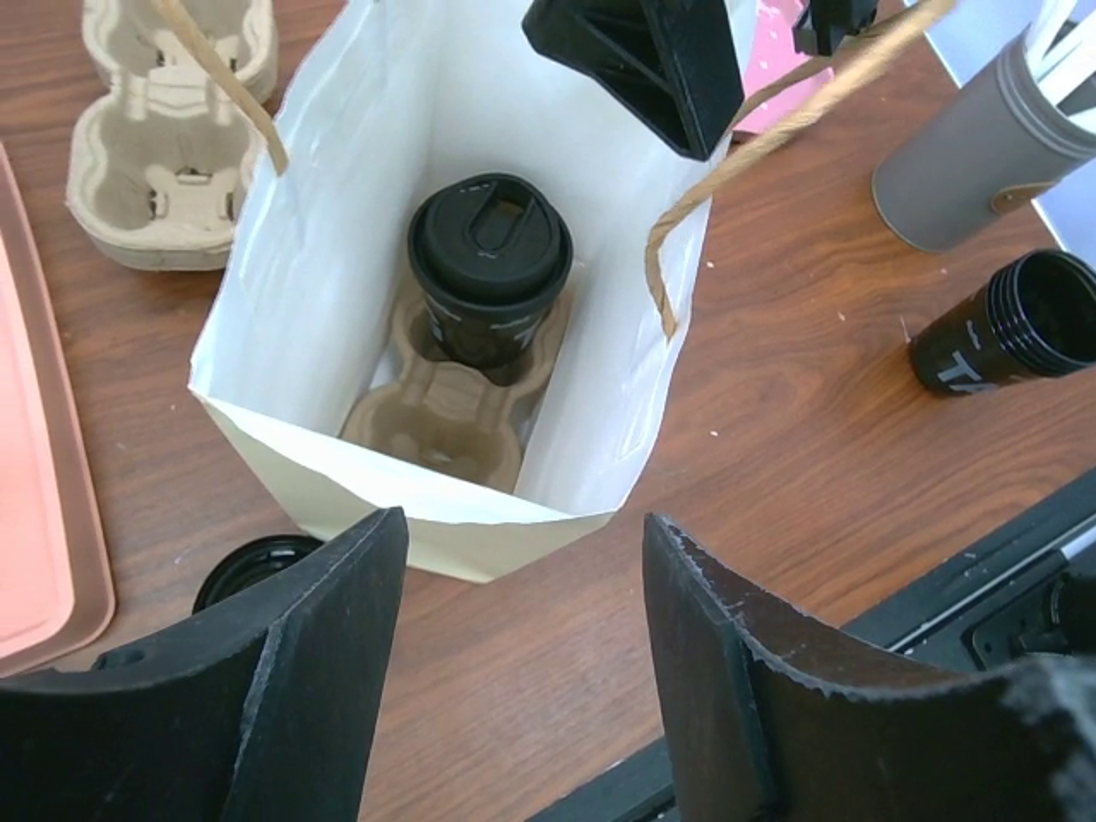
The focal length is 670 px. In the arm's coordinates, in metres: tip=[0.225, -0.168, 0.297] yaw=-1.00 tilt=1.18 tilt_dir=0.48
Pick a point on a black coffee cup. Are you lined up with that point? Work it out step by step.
Black coffee cup: at (488, 244)
Where the gripper would land if lowered vertically: (440, 602)
Error right in the picture: about 0.007 m
Error up in the picture: about 0.172 m
Picture right, in the arm's axes = (cos(yaw), sin(yaw)) = (cos(-1.00), sin(-1.00)) = (0.540, -0.841)
Picture up, in the arm's axes = (-sin(yaw), cos(yaw)) = (0.841, 0.540)
Move = error right * picture right + error up * picture up = 0.007 * (0.540, -0.841) + 0.172 * (0.841, 0.540) = (0.148, 0.087) m
Goal = tip + move = (0.225, -0.168) + (0.148, 0.087) = (0.373, -0.081) m
Length of the move = sqrt(0.148^2 + 0.087^2) = 0.172 m
Lined up (within 0.02 m)? 0.172 >= 0.02, so no
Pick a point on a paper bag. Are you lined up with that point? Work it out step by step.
Paper bag: at (420, 95)
Where the gripper would land if lowered vertically: (440, 602)
Error right in the picture: about -0.033 m
Error up in the picture: about 0.208 m
Picture right, in the arm's axes = (cos(yaw), sin(yaw)) = (cos(-1.00), sin(-1.00)) = (0.540, -0.841)
Picture up, in the arm's axes = (-sin(yaw), cos(yaw)) = (0.841, 0.540)
Move = error right * picture right + error up * picture up = -0.033 * (0.540, -0.841) + 0.208 * (0.841, 0.540) = (0.157, 0.140) m
Goal = tip + move = (0.225, -0.168) + (0.157, 0.140) = (0.382, -0.028) m
Length of the move = sqrt(0.157^2 + 0.140^2) = 0.210 m
Lined up (within 0.02 m)? 0.210 >= 0.02, so no
